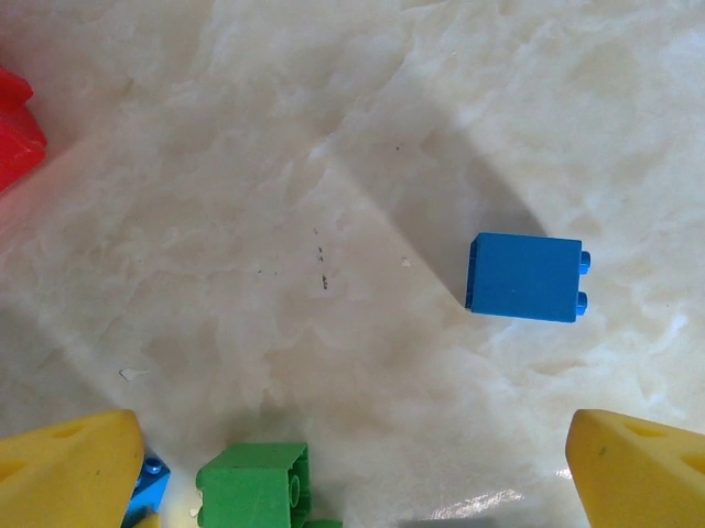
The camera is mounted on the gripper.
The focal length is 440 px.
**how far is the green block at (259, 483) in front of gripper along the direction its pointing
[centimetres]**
About 5.3 centimetres

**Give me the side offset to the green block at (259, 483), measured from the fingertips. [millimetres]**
Left by 39 millimetres

